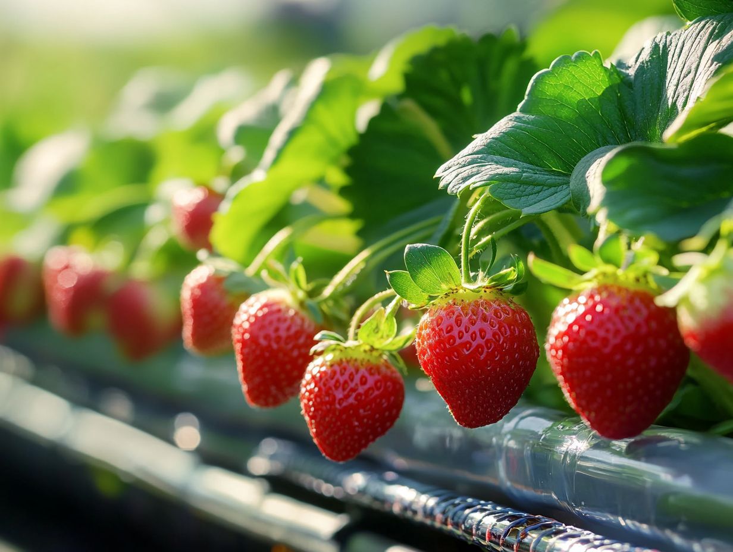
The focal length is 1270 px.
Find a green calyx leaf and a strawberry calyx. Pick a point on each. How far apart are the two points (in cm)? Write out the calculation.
Green calyx leaf: at (432, 268), depth ≈ 33.1 cm
Strawberry calyx: at (448, 277), depth ≈ 33.3 cm
Gap in the image plane ≈ 0.5 cm
Depth gap = 33.3 - 33.1 = 0.2 cm
Distance = √(gap in the image plane² + depth gap²) = √(0.5² + 0.2²) = 0.5 cm
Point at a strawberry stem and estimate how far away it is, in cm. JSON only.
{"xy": [378, 254], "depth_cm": 39.6}
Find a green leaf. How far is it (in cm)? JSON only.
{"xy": [291, 157], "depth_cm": 44.6}
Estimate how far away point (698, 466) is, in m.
0.31
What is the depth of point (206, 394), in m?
0.53
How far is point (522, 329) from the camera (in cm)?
32.8
